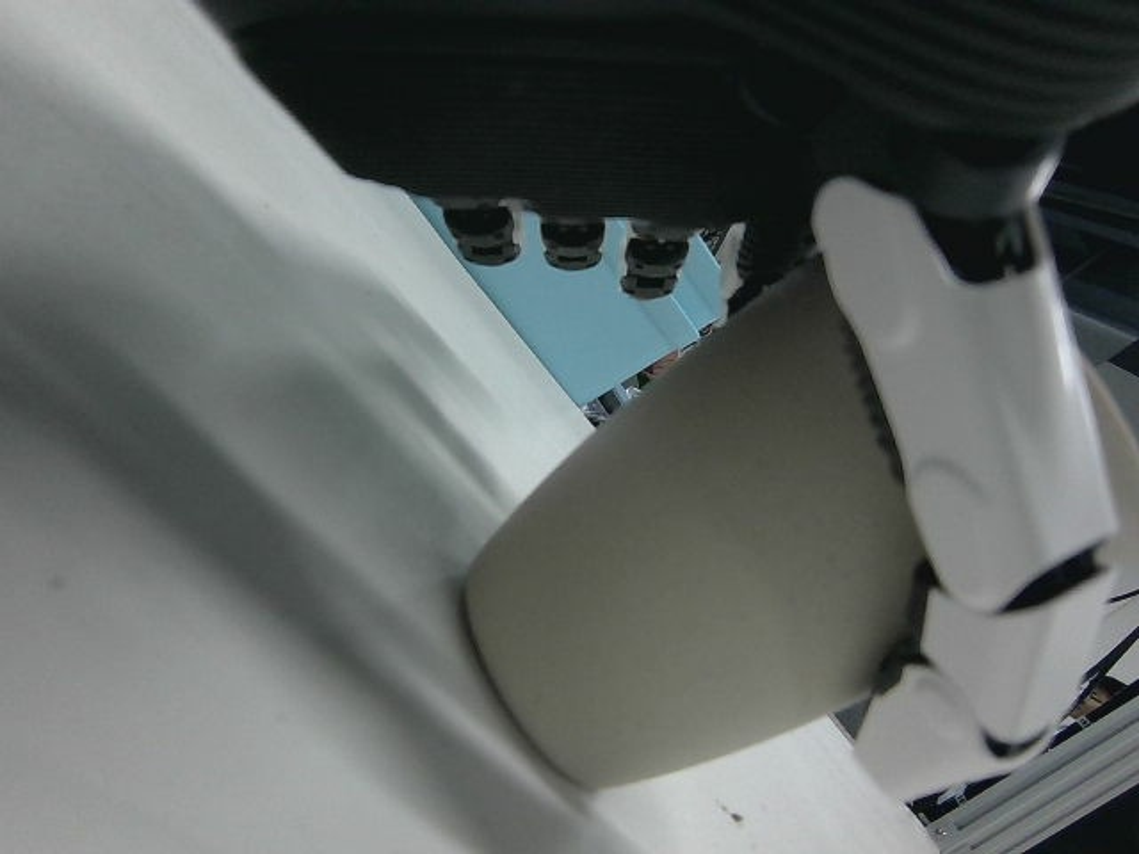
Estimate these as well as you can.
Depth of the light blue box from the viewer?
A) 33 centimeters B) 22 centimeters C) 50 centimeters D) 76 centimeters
C) 50 centimeters
